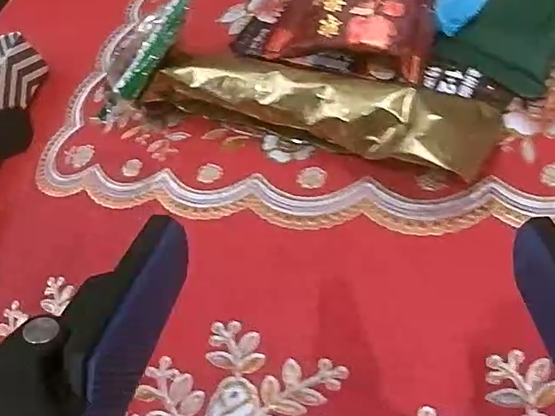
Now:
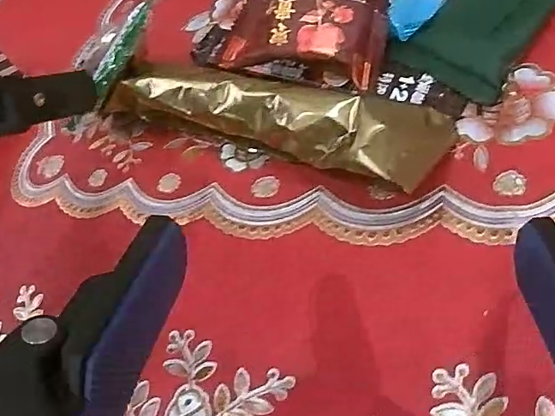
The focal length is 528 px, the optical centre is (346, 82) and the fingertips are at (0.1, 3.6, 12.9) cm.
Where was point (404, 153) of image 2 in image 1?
[457, 144]
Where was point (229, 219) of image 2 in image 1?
[274, 209]
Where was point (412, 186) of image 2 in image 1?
[469, 175]
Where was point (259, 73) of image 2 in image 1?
[303, 64]
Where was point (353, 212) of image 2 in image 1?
[403, 203]
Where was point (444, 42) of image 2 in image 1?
[488, 38]
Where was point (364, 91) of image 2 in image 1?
[413, 83]
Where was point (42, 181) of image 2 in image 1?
[70, 170]
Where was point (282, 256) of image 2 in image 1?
[331, 246]
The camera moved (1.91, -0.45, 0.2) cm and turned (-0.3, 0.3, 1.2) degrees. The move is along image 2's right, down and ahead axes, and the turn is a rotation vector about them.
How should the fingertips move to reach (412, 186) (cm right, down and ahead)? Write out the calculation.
In image 1: (469, 175)
Lens distortion: small
With the camera's turn undone = (469, 175) rotated by (0.3, -0.3, -1.2) degrees = (468, 169)
Shift in x = 468 - 412 = 56 px
Pixels from centre = 468 - 346 = 122 px
Depth = (focal length × move right - pixels from centre × move ahead) / shift = (528 × 1.91 - 122 × 0.2) / 56 = (1008.48 - 24.4) / 56 = 984.08 / 56 = 17.6 cm
Right of the camera = (x - centre x) × depth / focal length = (412 - 346) × 17.6 / 528 = 2.2 cm
Down from the camera = (y - centre y) × depth / focal length = (186 - 82) × 17.6 / 528 = 3.5 cm
Offset = (right, down, depth) - fingertips = (2.2, 3.5, 17.6) - (0.1, 3.6, 12.9) = (2.1, -0.1, 4.7) cm
Is that point where the fingertips would close? no
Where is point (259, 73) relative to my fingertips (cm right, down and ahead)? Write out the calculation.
In image 1: (303, 64)
Lens distortion: small
With the camera's turn undone = (303, 64) rotated by (0.3, -0.3, -1.2) degrees = (300, 62)
Shift in x = 300 - 259 = 41 px
Pixels from centre = 300 - 346 = -46 px
Depth = (focal length × move right - pixels from centre × move ahead) / shift = (528 × 1.91 - (-46) × 0.2) / 41 = (1008.48 - (-9.2)) / 41 = 1017.68 / 41 = 24.8 cm
Right of the camera = (x - centre x) × depth / focal length = (259 - 346) × 24.8 / 528 = -4.1 cm
Down from the camera = (y - centre y) × depth / focal length = (73 - 82) × 24.8 / 528 = -0.4 cm
Offset = (right, down, depth) - fingertips = (-4.1, -0.4, 24.8) - (0.1, 3.6, 12.9) = (-4.2, -4.0, 11.9) cm
Is that point where the fingertips would close? no
